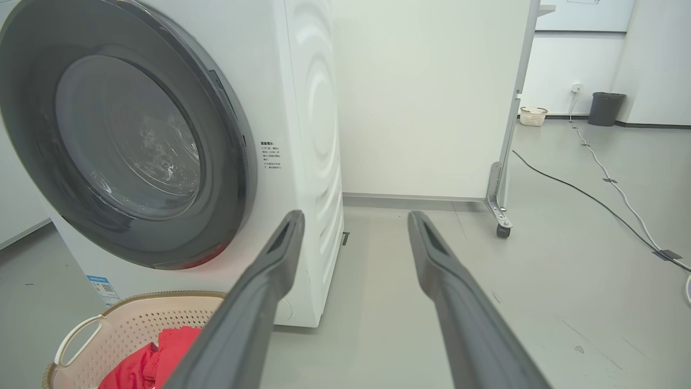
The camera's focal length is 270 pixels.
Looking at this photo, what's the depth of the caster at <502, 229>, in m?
about 0.839 meters
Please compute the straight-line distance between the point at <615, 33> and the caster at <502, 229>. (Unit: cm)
about 255.7 centimeters
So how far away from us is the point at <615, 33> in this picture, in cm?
about 198.5 centimeters
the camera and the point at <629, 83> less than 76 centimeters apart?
no
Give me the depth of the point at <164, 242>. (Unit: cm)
about 49.3 centimeters
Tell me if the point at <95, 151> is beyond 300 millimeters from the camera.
yes
